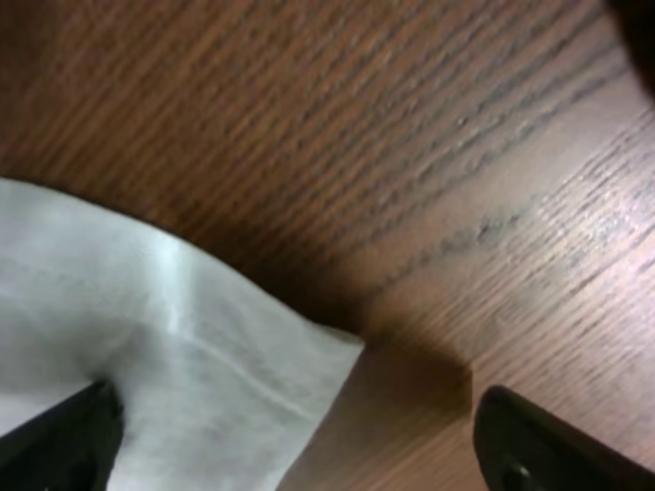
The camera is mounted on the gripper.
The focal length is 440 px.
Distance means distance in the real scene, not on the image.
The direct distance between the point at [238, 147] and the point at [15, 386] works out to 72 mm.
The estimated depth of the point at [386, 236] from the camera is 90 mm.
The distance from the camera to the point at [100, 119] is 79 mm.
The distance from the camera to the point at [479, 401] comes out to 98 mm.
